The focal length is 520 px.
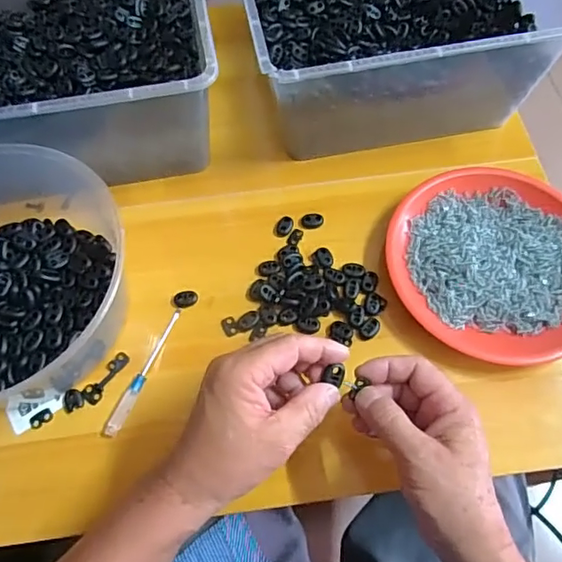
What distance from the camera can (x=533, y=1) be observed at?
50.8cm

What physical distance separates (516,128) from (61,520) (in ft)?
1.880

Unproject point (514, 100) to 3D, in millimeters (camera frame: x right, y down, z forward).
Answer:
(243, -188, 536)

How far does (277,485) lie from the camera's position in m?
0.422

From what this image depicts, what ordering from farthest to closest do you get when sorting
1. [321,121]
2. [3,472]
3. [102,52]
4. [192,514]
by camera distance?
[102,52]
[321,121]
[3,472]
[192,514]

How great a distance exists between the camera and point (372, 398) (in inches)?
14.48

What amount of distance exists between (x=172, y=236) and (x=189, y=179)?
0.071 meters

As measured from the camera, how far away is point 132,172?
53.3 centimetres

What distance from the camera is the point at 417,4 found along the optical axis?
1.917 ft

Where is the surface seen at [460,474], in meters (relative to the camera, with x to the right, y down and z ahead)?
(0.111, 0.119, 0.329)

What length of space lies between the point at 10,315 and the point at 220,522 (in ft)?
0.852

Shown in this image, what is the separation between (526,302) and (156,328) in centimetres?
33.4

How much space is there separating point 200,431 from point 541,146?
1.220 metres

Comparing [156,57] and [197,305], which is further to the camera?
[156,57]

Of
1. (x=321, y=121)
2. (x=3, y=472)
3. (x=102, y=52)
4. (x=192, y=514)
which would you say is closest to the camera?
(x=192, y=514)

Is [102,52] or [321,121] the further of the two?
[102,52]

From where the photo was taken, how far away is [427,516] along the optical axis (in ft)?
1.080

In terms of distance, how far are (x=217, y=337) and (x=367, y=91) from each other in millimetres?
267

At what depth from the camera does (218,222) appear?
0.529 m

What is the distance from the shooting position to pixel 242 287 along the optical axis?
49.8 cm

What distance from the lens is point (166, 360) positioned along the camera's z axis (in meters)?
0.465

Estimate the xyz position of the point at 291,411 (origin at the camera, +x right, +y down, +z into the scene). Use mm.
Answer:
(7, 84, 342)
